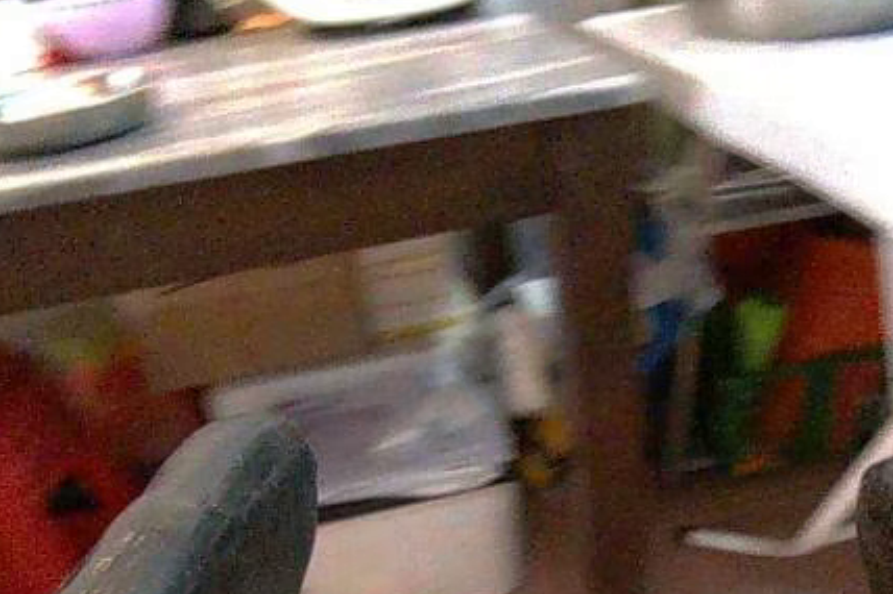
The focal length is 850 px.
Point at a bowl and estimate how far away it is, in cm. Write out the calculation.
Position in the image: (103, 23)
Edge pixels: (43, 31), (171, 13)
Span in the image = √((171 − 43)² + (31 − 13)²) = 129 px
True span ≈ 13.5 cm
Distance = focal length × true span ÷ span in the image = 850 × 13.5 ÷ 129 = 89.0 cm
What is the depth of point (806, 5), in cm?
62.9
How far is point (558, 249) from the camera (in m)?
0.677
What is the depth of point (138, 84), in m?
0.649
